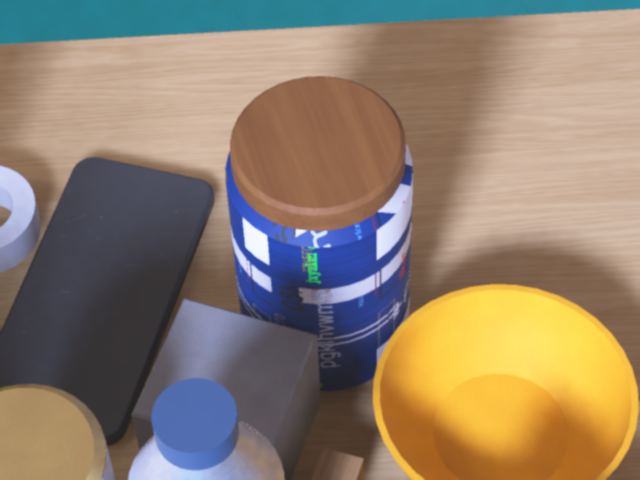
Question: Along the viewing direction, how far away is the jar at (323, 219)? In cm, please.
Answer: 72.1 cm

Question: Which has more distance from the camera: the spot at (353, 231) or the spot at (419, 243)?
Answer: The spot at (419, 243)

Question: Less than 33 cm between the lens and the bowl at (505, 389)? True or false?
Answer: False

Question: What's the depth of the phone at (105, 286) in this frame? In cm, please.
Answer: 86.1 cm

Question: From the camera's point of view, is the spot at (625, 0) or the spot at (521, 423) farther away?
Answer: The spot at (625, 0)

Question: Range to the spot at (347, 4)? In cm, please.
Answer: 215.5 cm

